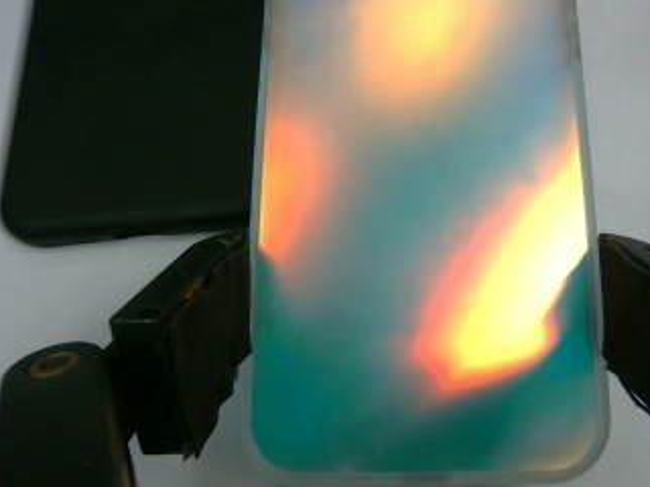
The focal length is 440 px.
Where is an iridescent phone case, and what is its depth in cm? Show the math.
Position in the image: (425, 378)
Edges: (252, 242), (592, 242)
Apparent size = 592 − 252 = 340 px
True size ≈ 6.7 cm
Depth = focal length × true size / apparent size = 440 × 6.7 / 340 = 8.7 cm
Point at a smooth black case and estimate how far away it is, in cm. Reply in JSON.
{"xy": [131, 161], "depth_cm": 12.3}
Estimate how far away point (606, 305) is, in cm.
8.3
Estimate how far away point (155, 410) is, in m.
0.062
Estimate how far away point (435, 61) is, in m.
0.094
